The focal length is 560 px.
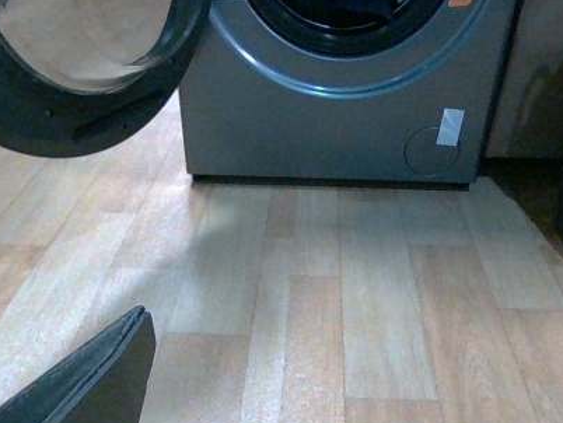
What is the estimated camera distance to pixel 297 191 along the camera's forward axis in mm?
1171

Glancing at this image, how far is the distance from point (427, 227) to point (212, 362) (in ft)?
1.671

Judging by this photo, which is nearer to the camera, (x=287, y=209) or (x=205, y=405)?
(x=205, y=405)

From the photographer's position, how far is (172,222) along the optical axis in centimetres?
107.3

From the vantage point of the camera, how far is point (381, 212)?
3.648ft

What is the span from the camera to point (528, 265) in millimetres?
971

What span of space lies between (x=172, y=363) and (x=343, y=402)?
0.244 metres

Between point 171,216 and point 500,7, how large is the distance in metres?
0.700

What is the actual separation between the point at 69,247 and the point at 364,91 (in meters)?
0.599

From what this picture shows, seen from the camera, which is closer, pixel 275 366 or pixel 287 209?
pixel 275 366

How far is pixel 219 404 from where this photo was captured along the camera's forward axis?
725 millimetres

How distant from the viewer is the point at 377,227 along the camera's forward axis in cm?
107.0

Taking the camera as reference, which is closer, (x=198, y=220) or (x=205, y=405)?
(x=205, y=405)

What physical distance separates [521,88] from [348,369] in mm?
642

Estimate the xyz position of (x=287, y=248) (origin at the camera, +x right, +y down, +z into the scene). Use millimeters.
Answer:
(13, 67, 1012)

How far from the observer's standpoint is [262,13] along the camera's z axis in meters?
0.963

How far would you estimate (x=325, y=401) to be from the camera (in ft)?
2.390

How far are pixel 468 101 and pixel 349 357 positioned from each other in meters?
0.550

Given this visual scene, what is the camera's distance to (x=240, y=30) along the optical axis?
971 mm

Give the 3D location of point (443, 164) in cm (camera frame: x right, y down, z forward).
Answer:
(33.4, -9.7, 113.4)

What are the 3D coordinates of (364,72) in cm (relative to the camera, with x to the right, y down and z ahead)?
(15.2, -25.2, 101.2)
